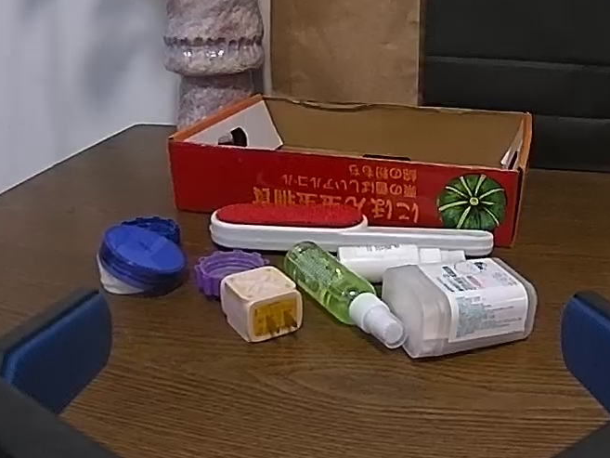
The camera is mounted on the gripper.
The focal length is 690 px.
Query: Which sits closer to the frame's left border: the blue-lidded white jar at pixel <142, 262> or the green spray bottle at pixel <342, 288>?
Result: the blue-lidded white jar
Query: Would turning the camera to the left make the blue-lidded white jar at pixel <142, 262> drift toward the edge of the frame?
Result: no
